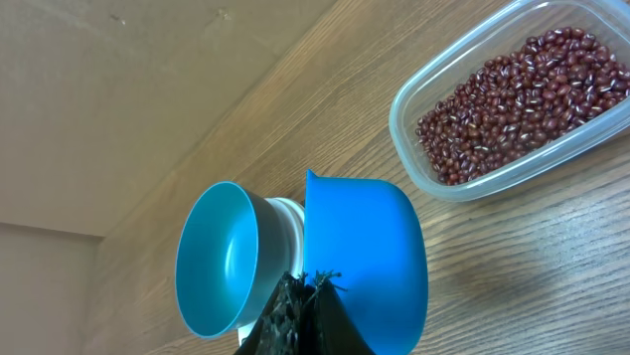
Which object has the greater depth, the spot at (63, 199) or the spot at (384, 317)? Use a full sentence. Checking the spot at (63, 199) against the spot at (384, 317), the farther from the camera turns out to be the spot at (63, 199).
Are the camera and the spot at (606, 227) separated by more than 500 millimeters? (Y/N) N
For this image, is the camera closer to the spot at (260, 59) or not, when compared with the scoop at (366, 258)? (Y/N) N
